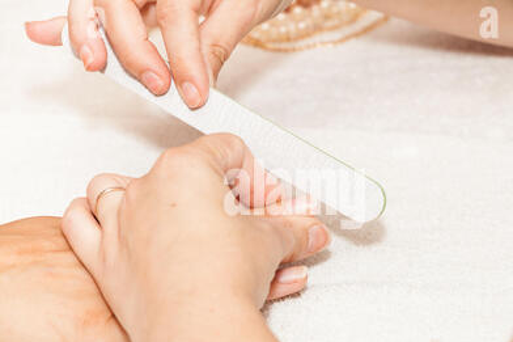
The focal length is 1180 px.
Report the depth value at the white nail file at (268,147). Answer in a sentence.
It's 0.537 m away.
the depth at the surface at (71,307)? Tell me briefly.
0.507 m.
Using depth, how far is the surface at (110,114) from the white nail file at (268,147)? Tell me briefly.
0.155 m or so.
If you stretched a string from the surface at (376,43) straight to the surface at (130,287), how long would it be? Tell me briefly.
About 0.302 m, straight-line.
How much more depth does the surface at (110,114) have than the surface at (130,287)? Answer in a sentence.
My estimate is 0.185 m.
